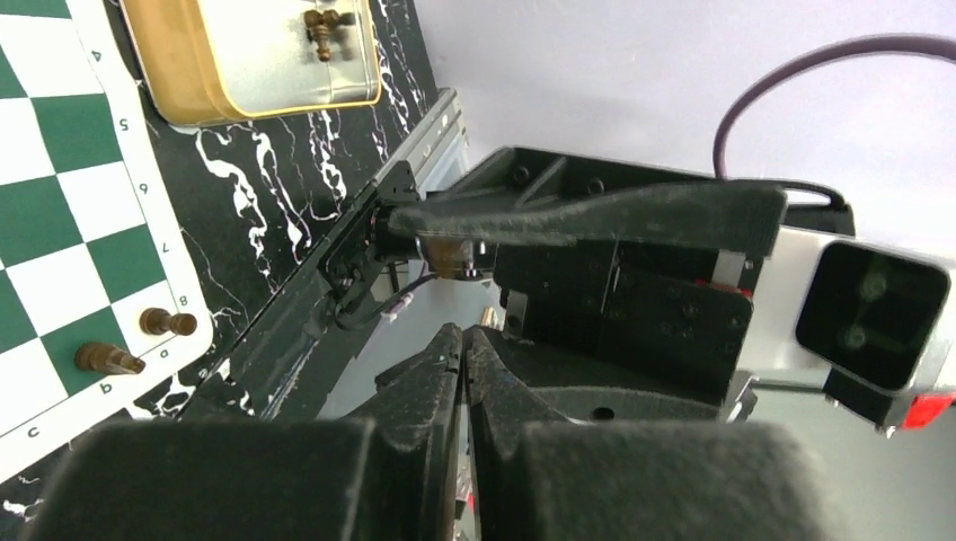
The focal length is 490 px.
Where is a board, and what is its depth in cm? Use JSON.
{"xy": [94, 256], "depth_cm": 26.4}
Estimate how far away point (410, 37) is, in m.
0.594
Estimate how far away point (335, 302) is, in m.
0.469
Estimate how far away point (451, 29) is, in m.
0.637
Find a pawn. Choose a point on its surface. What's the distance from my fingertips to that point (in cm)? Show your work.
Where the fingertips would meet: pixel (461, 333), depth ~ 14.9 cm
Pawn: pixel (157, 321), depth ~ 29.0 cm
Ahead = object depth - fingertip depth = 29.0 - 14.9 = 14.1 cm
Right of the fingertips ~ -18.5 cm
Down from the fingertips ~ 1.0 cm
Distance = sqrt(ahead**2 + right**2 + down**2) = sqrt(14.1**2 + (-18.5)**2 + 1.0**2) = 23.3 cm
